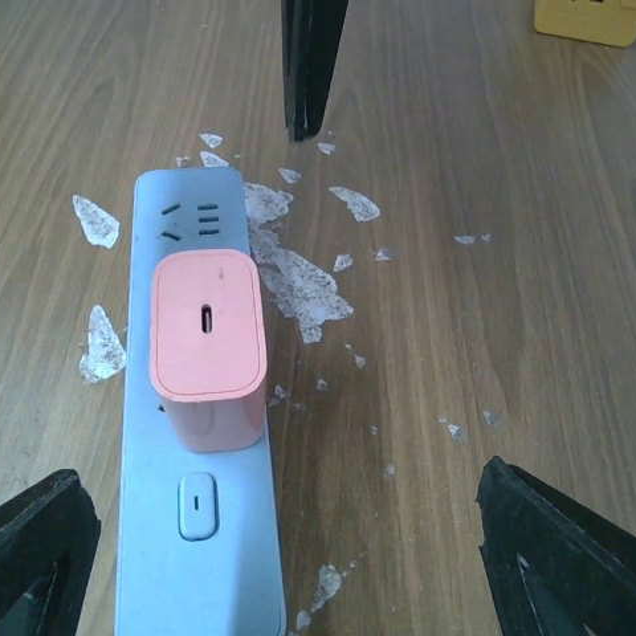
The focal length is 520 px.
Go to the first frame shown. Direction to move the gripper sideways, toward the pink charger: left.
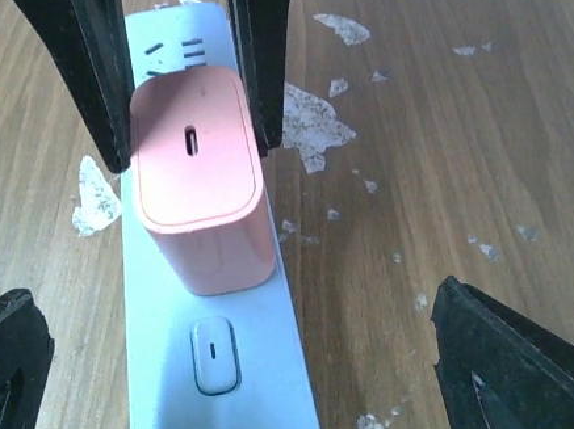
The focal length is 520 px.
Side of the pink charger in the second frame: left.
